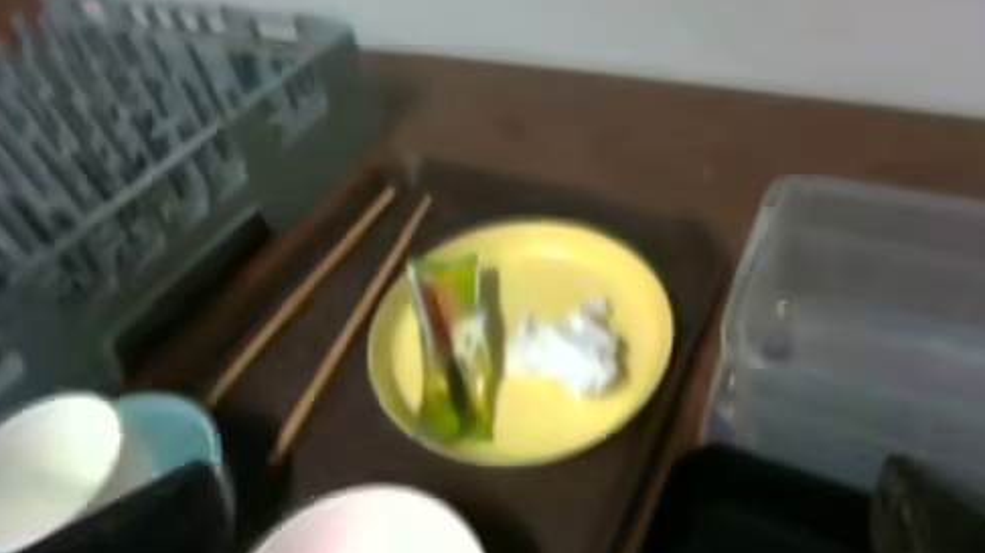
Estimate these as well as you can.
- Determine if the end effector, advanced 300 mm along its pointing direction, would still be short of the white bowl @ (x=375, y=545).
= nope
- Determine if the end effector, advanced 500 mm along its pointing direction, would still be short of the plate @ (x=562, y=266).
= nope
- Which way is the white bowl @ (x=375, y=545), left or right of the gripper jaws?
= left
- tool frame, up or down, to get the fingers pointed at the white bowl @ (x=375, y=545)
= down
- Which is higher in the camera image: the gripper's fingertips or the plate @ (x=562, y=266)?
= the plate @ (x=562, y=266)
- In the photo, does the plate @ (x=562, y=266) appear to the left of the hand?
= nope
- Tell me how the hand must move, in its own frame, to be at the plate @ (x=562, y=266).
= right 16 mm, then down 111 mm, then forward 345 mm
